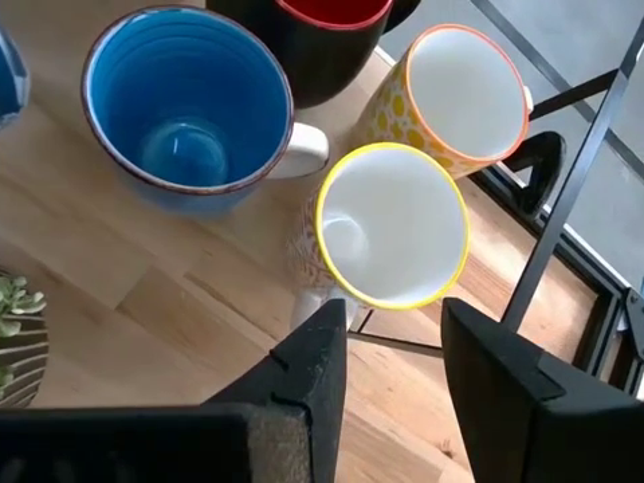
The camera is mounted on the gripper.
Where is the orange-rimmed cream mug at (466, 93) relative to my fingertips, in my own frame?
right 5.8 centimeters, up 4.8 centimeters, forward 19.5 centimeters
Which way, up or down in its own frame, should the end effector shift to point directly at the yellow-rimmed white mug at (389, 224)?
down
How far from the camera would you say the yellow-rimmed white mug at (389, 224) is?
25.9 centimeters
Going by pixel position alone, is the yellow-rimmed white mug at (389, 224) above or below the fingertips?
above
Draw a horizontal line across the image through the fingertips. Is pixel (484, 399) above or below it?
below
